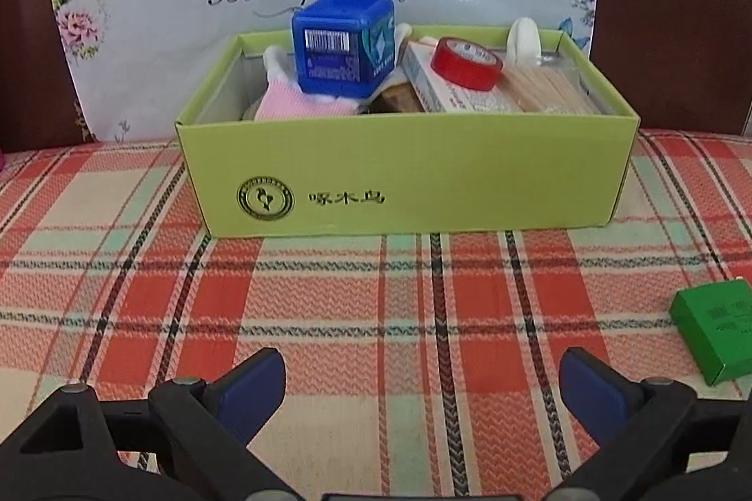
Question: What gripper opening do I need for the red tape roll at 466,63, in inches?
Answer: Around 1.9 in.

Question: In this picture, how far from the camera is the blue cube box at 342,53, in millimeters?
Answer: Around 305 mm.

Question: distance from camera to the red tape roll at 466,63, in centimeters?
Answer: Around 32.1 cm.

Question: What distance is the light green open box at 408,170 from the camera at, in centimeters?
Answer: Around 30.1 cm.

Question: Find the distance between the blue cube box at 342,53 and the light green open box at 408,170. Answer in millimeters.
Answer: Around 86 mm.

